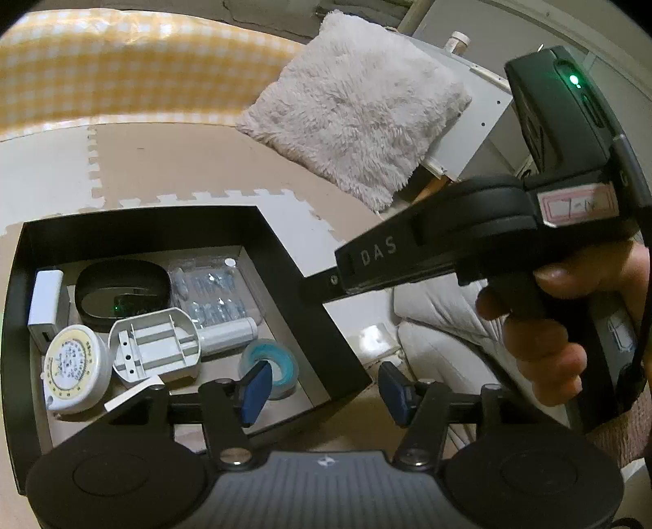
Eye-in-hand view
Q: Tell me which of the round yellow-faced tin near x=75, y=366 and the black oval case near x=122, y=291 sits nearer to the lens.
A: The round yellow-faced tin, it seems.
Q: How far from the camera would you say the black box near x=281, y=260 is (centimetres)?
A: Around 22.8 centimetres.
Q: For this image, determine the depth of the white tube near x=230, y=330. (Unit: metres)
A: Looks like 0.209 metres.
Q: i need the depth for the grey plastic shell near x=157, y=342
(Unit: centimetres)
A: Somewhere near 18.5 centimetres.
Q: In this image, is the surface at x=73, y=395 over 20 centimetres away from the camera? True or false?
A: False
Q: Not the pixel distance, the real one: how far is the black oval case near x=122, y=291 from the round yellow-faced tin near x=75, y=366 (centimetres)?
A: I get 6.8 centimetres.
